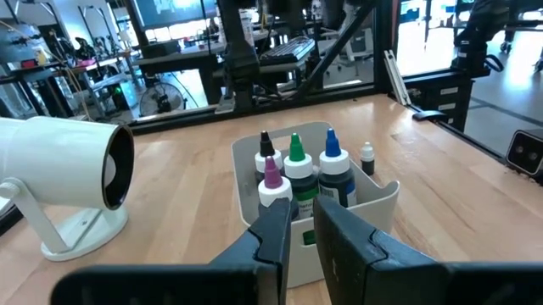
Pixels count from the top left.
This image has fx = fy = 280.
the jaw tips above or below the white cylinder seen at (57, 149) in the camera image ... below
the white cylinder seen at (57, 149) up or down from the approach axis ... down
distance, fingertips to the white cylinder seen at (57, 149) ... 0.303 metres
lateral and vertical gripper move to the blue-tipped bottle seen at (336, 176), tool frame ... right 0.049 metres and down 0.052 metres
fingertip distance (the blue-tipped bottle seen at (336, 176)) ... 0.159 metres
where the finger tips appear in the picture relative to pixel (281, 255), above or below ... above
